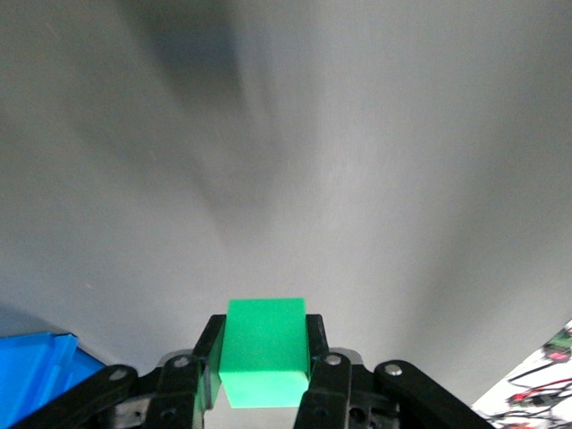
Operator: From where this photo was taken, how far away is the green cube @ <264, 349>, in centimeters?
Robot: 13.4
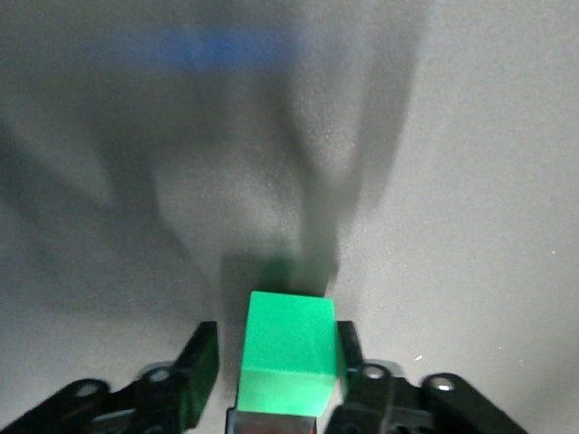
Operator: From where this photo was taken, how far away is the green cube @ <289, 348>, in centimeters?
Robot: 13.7
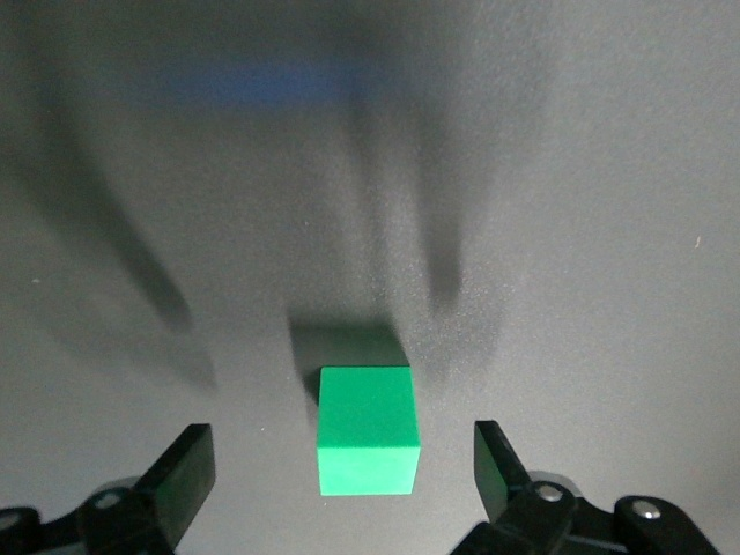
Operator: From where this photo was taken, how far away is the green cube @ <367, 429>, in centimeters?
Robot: 15.2
